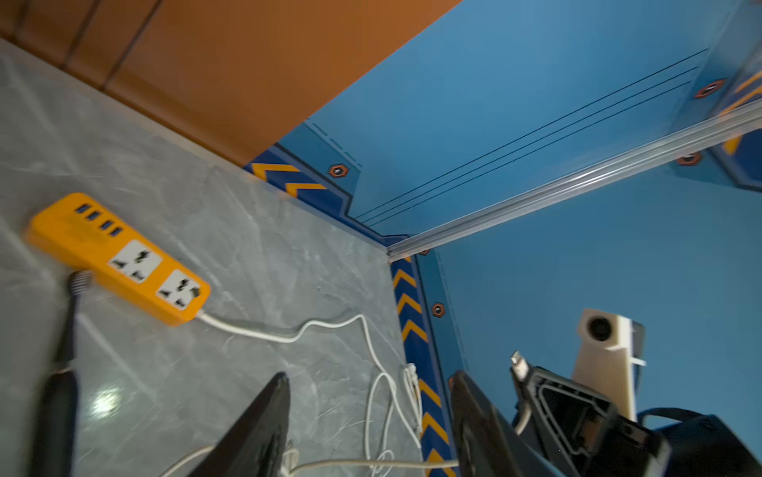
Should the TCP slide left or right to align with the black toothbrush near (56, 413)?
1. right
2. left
2. left
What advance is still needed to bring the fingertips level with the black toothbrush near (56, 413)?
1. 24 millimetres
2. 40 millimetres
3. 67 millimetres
3. 67 millimetres
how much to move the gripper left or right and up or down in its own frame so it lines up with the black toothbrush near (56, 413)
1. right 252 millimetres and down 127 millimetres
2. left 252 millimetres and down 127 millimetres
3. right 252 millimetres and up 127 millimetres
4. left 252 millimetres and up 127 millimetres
2. left 252 millimetres and down 127 millimetres
